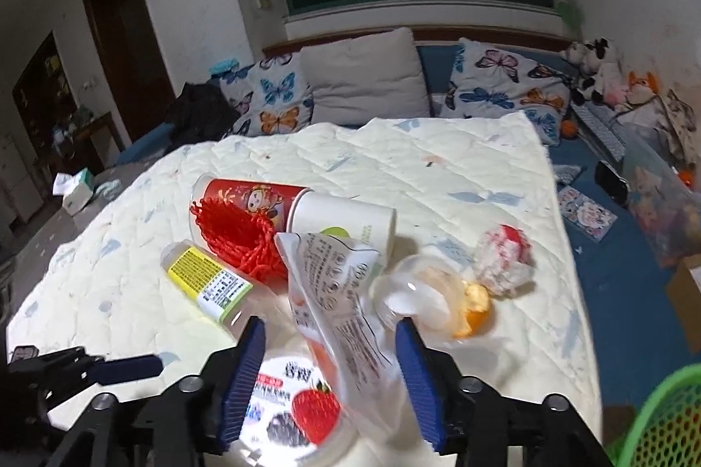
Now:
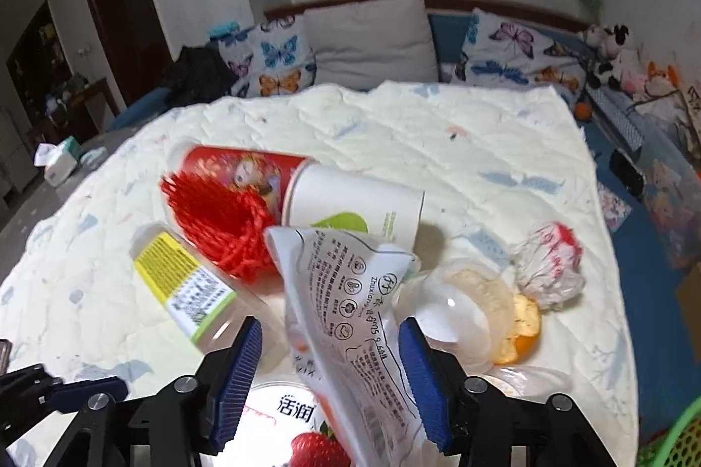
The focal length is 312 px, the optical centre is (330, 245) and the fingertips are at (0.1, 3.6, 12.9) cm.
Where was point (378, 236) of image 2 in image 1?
[355, 240]
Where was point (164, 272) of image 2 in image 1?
[194, 275]
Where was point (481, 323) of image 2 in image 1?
[443, 307]
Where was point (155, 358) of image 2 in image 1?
[182, 349]
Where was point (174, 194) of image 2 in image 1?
[201, 215]
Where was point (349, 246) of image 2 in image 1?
[333, 245]
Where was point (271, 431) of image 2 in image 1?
[279, 390]
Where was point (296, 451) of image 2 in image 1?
[298, 405]
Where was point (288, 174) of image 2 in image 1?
[290, 201]
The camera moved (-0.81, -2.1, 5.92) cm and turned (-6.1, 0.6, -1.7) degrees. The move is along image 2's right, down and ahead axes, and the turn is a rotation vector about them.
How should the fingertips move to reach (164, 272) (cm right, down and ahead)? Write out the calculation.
Match in image 1: (194, 275)
Lens distortion: noticeable, but triangulation still works here
Corrected for the turn = (194, 275) rotated by (6.1, -0.6, 1.7) degrees = (190, 238)
Parallax in y = 238 - 272 = -34 px
Pixels from centre = 238 - 245 = -7 px
Depth = (focal length × move down - pixels from centre × move ahead) / parallax = (312 × (-2.1) - (-7) × 5.92) / (-34) = (-655.2 - (-41.44)) / (-34) = -613.76 / (-34) = 18.1 cm
Right of the camera ≈ -10.7 cm
Down from the camera ≈ 1.7 cm
From the fingertips = (right, down, depth) - fingertips = (-10.7, 1.7, 18.1) - (0.1, 3.6, 12.9) = (-10.8, -1.9, 5.2) cm
Would closing now pinch that exact spot? no
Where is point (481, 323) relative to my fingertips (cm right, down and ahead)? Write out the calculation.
Match in image 1: (443, 307)
Lens distortion: too large to triangulate
Depth ≈ 15.9 cm
Right of the camera ≈ 8.7 cm
Down from the camera ≈ 4.5 cm
From the fingertips = (right, down, depth) - fingertips = (8.7, 4.5, 15.9) - (0.1, 3.6, 12.9) = (8.6, 0.9, 3.0) cm
Would closing now pinch that exact spot? no
